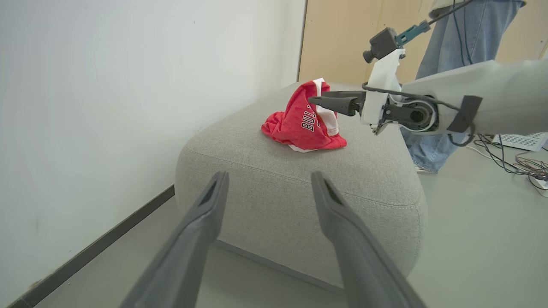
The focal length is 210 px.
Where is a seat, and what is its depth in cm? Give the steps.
Position in the image: (300, 183)
Opposite edges: (194, 135), (423, 236)
Span in the image = sqrt((423 - 194)^2 + (236 - 135)^2) = 250 px
Real span ≈ 51.5 cm
Distance = focal length * real span / span in the image = 210 * 51.5 / 250 = 43.3 cm
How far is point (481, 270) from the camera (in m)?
0.592
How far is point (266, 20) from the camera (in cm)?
117.3
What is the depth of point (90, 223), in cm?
55.7
